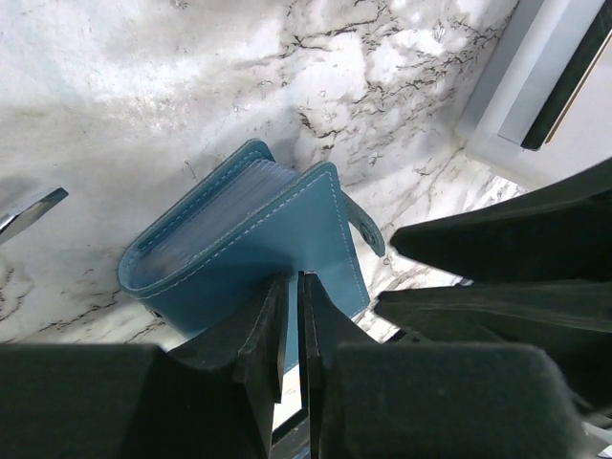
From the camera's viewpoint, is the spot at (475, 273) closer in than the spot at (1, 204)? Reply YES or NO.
NO
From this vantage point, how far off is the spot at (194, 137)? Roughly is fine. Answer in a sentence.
Along the camera's viewing axis, the spot at (194, 137) is 5 in out.
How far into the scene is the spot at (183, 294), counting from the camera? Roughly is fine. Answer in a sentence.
The spot at (183, 294) lies at roughly 5 in from the camera.
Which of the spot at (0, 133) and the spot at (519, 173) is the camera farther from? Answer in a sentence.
Looking at the spot at (0, 133) and the spot at (519, 173), the one further back is the spot at (519, 173).
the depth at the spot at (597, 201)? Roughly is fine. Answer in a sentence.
Relative to the camera, the spot at (597, 201) sits at a depth of 5 in.
